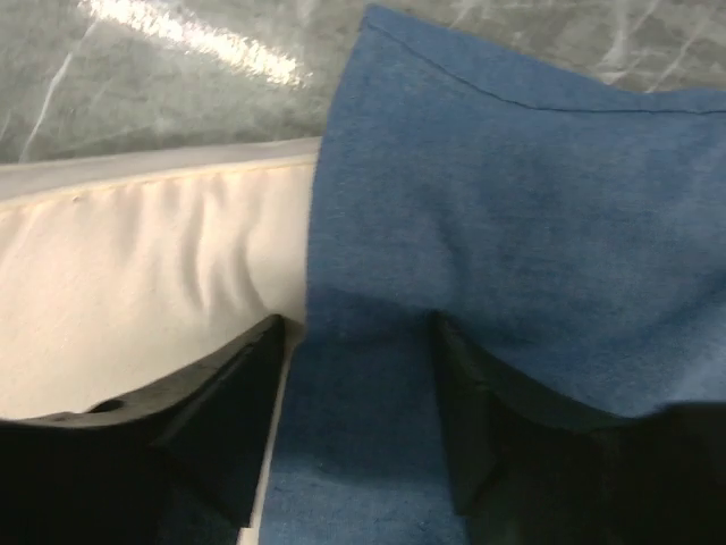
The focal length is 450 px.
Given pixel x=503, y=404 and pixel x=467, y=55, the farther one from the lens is pixel x=467, y=55.
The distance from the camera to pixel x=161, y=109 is 182 mm.
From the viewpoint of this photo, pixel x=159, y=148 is 186 mm away.
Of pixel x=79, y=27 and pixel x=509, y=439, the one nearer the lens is pixel x=509, y=439.
